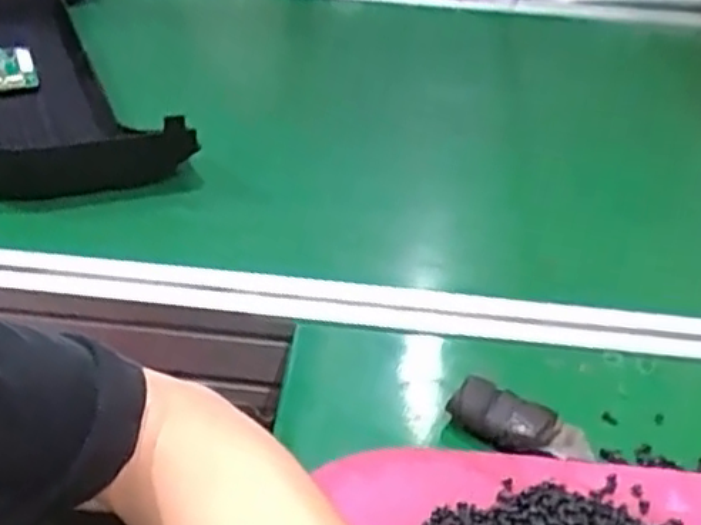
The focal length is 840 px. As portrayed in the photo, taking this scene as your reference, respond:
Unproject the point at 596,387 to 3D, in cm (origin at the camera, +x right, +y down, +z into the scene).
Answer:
(13.7, 7.0, 48.1)

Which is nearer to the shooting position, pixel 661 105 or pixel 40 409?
pixel 40 409

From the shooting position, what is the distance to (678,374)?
0.498 m

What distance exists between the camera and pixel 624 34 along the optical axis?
930 millimetres

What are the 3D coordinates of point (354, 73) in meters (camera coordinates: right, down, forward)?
(0.004, -0.272, 1.220)

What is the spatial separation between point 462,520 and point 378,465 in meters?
0.048

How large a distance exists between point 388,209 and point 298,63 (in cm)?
33.5

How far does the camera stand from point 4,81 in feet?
2.443

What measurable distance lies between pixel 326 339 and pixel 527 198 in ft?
2.787

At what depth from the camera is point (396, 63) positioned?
1.126m

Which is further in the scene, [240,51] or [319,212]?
[319,212]

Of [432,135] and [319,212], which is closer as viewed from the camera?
[432,135]

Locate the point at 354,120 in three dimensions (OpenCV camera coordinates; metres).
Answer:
(0.005, -0.223, 1.330)

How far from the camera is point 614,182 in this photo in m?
1.190

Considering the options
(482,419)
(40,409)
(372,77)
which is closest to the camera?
(40,409)

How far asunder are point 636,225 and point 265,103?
0.619m

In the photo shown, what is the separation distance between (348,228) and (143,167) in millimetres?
979

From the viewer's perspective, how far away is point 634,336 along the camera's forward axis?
52.9cm

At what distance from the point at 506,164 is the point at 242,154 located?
0.515 metres

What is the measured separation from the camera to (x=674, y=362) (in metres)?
0.508

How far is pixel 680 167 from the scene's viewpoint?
1149 mm

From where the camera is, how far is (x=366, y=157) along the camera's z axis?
139.4cm

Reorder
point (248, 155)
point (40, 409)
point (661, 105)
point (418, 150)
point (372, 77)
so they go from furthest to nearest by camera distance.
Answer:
point (248, 155) > point (418, 150) > point (372, 77) > point (661, 105) > point (40, 409)
